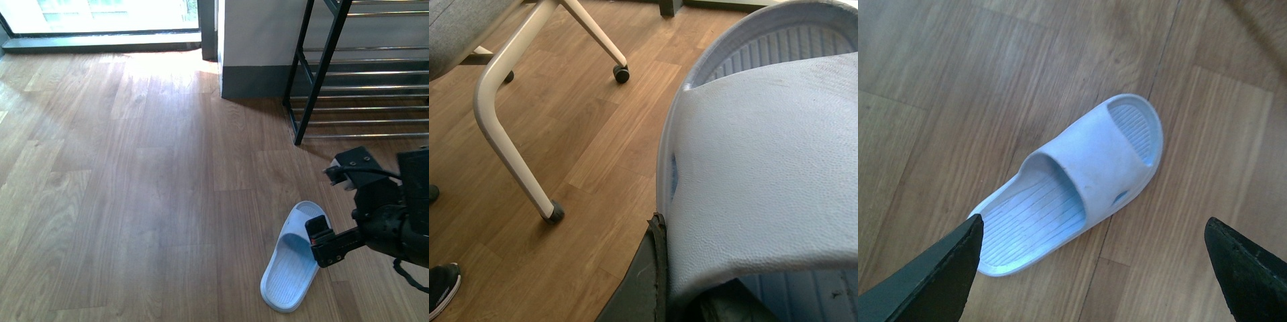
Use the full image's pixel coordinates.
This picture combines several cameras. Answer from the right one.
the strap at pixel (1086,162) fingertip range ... 0.135 m
